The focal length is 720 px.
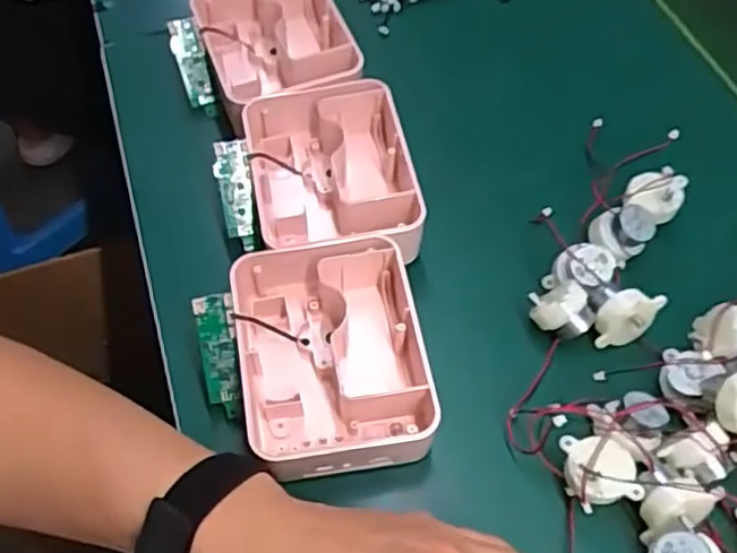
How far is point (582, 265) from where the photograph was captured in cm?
43.0

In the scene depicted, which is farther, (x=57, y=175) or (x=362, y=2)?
(x=57, y=175)

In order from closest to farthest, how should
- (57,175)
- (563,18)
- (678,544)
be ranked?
(678,544), (563,18), (57,175)

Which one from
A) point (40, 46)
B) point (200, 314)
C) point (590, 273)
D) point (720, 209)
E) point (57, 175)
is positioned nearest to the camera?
point (200, 314)

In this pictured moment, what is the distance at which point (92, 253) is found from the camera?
0.945 metres

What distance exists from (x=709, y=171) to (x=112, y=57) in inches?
17.89

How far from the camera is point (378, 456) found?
0.369m

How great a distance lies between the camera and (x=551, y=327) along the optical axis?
41.9 centimetres

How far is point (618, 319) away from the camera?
416 mm

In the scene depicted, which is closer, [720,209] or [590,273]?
[590,273]

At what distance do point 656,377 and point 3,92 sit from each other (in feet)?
3.565

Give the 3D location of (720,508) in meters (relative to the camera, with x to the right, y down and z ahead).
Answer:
(0.177, 0.119, 0.373)

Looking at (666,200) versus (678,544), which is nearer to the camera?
(678,544)

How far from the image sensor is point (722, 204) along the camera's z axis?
510 mm

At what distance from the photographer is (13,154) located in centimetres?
147.6

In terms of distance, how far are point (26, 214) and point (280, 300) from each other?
1.382 meters

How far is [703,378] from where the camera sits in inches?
15.39

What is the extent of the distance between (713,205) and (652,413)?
196mm

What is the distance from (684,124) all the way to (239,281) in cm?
32.7

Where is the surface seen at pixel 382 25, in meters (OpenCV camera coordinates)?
(0.008, -0.198, 0.592)

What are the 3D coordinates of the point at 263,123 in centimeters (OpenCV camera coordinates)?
(-7.4, -10.4, 49.8)

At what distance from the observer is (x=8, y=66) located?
107.0cm
